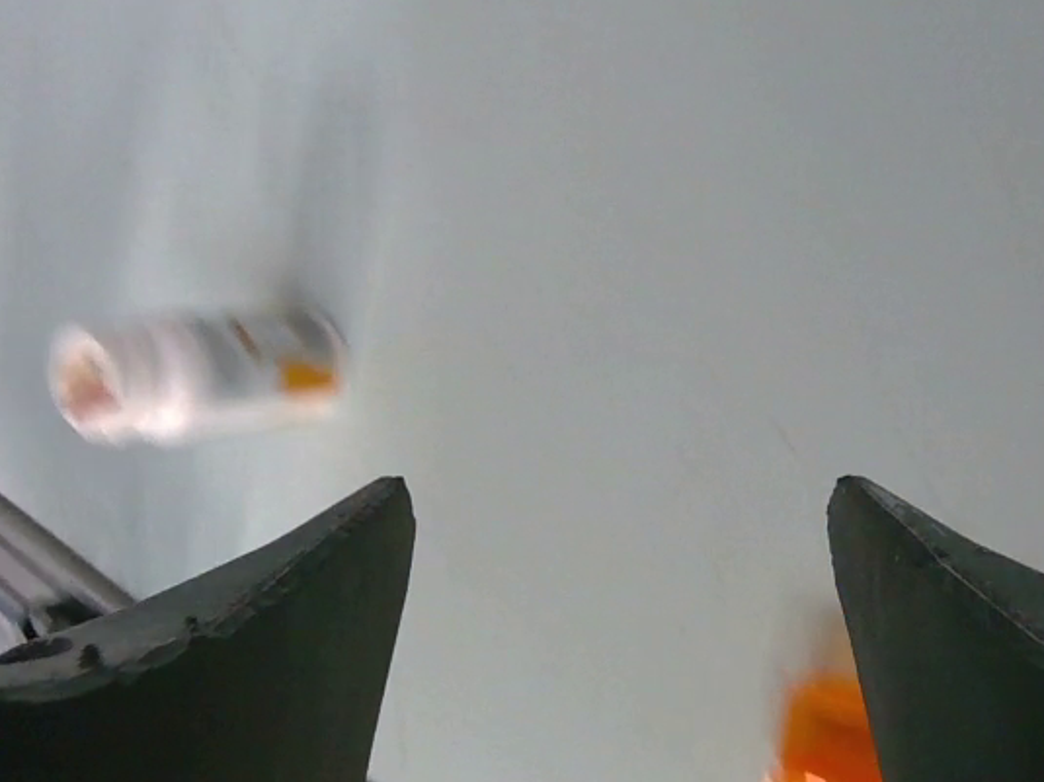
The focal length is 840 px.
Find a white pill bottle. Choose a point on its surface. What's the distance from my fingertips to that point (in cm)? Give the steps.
Where the fingertips would meet: at (620, 496), depth ~ 14.9 cm
White pill bottle: at (176, 377), depth ~ 31.0 cm
Ahead = object depth - fingertip depth = 31.0 - 14.9 = 16.1 cm
Right of the fingertips ~ -16.5 cm
Down from the fingertips ~ -2.5 cm
Straight-line distance = sqrt(ahead**2 + right**2 + down**2) = sqrt(16.1**2 + (-16.5)**2 + (-2.5)**2) = 23.2 cm
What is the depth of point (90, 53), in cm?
44.6
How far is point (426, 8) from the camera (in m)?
0.339
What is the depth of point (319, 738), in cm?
10.3
